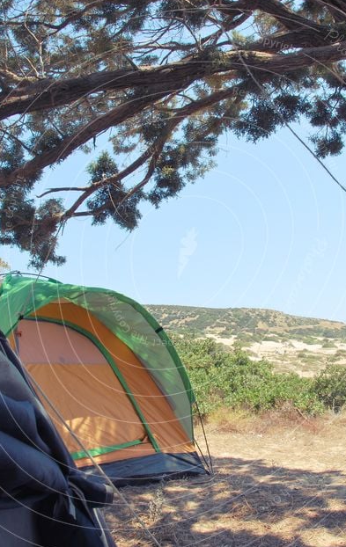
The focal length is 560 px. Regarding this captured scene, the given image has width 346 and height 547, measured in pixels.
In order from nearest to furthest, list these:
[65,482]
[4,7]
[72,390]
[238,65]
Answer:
[65,482] → [238,65] → [4,7] → [72,390]

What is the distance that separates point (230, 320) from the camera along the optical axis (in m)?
8.13

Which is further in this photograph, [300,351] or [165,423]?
[300,351]

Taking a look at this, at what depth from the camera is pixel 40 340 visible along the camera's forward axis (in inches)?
219

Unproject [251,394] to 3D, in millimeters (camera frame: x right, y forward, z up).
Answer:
(1285, 9132, -1984)

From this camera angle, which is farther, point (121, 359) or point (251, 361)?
point (251, 361)

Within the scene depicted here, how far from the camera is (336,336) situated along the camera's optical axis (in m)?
6.29

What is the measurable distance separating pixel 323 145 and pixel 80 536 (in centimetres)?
377

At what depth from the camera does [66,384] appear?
5.53m

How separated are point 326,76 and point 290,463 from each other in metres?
3.97

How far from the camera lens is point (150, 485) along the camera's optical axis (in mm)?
5331

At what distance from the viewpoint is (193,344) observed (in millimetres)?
11618

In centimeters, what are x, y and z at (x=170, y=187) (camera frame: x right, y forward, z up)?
(-2, 519, 79)

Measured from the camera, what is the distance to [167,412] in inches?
236

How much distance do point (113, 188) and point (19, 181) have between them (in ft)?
3.01

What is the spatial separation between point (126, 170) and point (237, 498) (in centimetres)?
300

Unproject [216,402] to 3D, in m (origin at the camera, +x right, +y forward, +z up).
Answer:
(0.71, 9.11, -2.11)

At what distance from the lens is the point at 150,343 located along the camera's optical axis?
589 centimetres

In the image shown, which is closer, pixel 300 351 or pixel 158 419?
pixel 158 419

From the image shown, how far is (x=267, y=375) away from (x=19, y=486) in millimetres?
8374

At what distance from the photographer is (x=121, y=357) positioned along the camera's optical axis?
593 centimetres

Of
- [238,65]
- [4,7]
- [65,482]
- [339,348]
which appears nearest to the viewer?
[65,482]

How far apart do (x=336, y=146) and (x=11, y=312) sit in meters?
3.30
